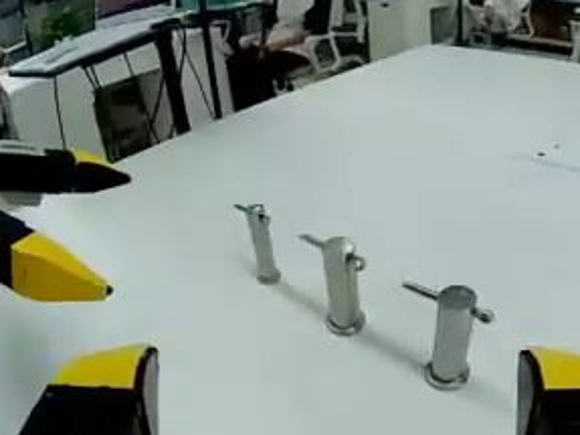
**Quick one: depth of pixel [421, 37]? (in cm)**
Maybe 334.0 centimetres.

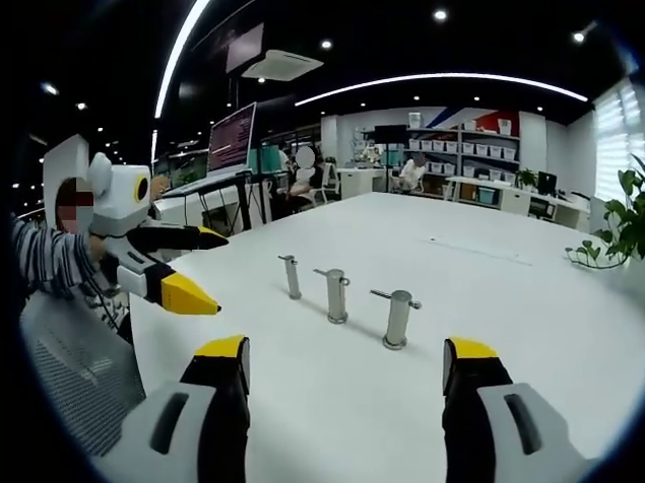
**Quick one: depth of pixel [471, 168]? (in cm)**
Maybe 387.5 centimetres.

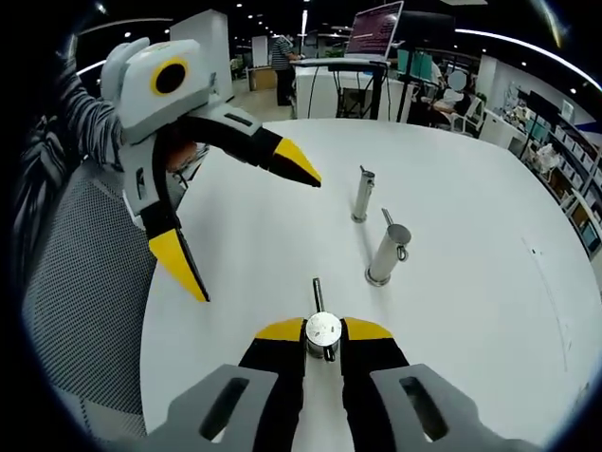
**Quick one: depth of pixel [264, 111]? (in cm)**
Maybe 295.7 centimetres.

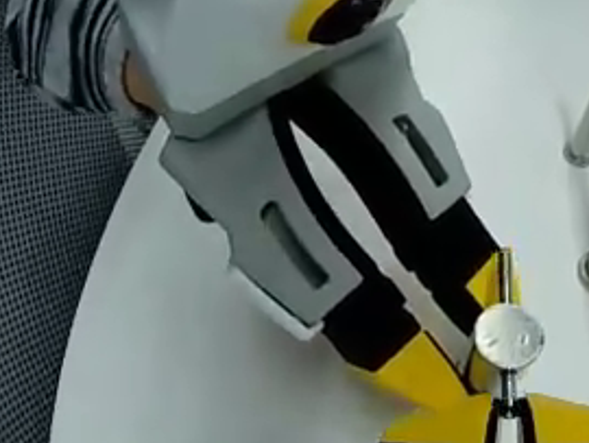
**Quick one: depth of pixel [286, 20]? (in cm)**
Maybe 8.3 centimetres.

